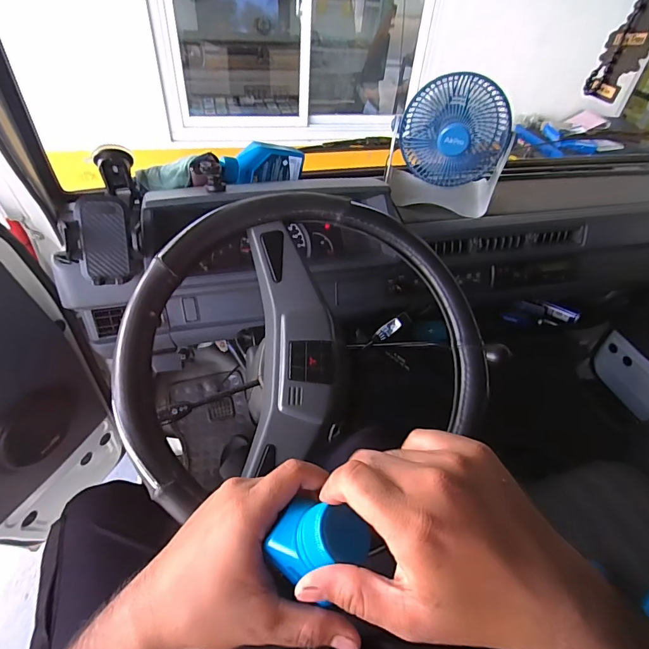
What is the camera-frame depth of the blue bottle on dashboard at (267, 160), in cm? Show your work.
Opposite edges: (220, 163), (304, 157)
True span across the line of sight ≈ 14.6 cm
Span in pixels = sqrt((304 - 220)^2 + (163 - 157)^2) = 84 px
Focal length ≈ 410 px
Distance from the camera = focal length * true span / span in pixels = 410 * 14.6 / 84 = 71.3 cm
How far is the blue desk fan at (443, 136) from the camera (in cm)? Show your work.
Opposite edges: (460, 71), (460, 216)
True span across the line of sight ≈ 25.0 cm
Span in pixels = 216 - 71 = 145 px
Distance from the camera = focal length * true span / span in pixels = 410 * 25.0 / 145 = 70.7 cm
